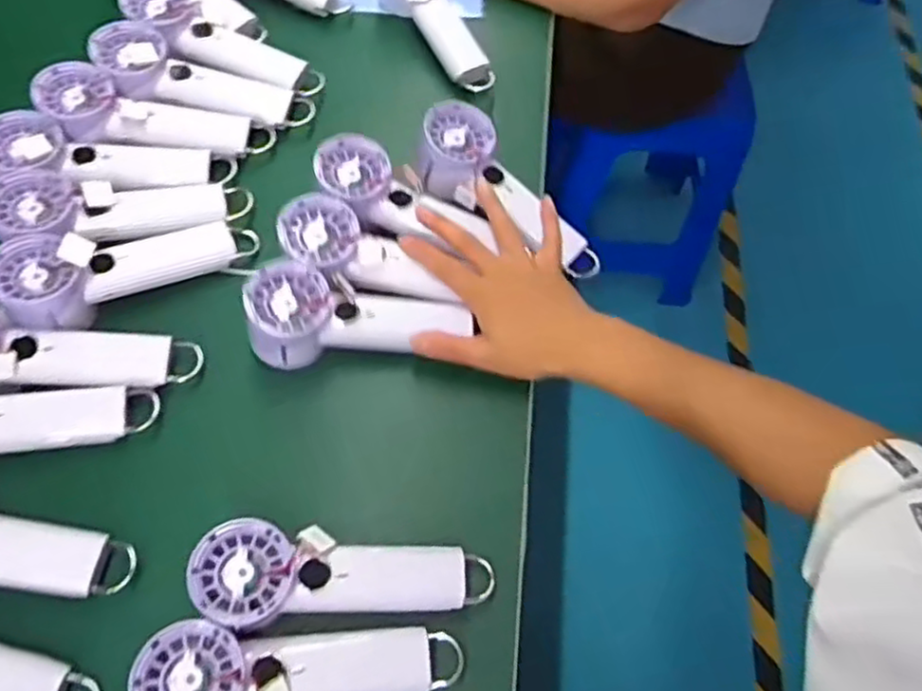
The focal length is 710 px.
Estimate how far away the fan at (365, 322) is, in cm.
56.3
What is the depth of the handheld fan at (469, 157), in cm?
62.3
